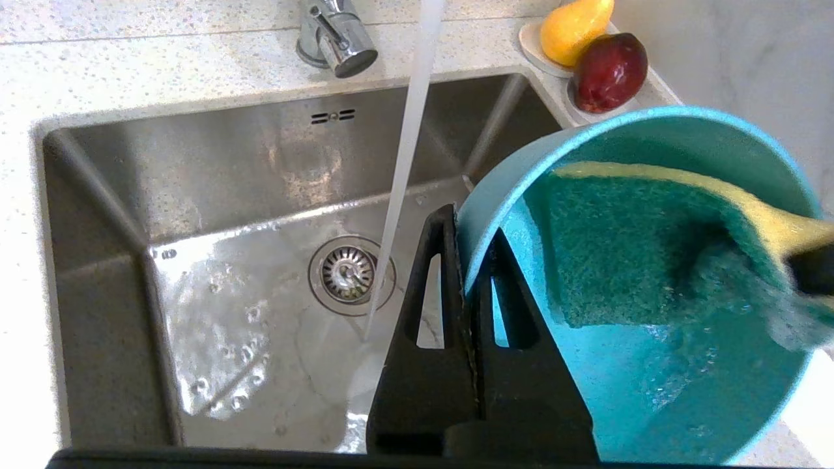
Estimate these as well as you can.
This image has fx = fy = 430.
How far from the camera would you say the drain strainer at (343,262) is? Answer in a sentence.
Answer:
The camera is separated from the drain strainer at (343,262) by 58.2 cm.
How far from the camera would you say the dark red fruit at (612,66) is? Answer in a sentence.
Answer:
The camera is separated from the dark red fruit at (612,66) by 43.4 cm.
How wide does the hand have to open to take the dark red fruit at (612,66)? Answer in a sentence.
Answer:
The physical width of the dark red fruit at (612,66) comes out to 6.9 cm.
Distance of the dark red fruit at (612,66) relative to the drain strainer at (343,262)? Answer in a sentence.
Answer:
As the crow flies, the drain strainer at (343,262) to the dark red fruit at (612,66) is 39.7 cm.
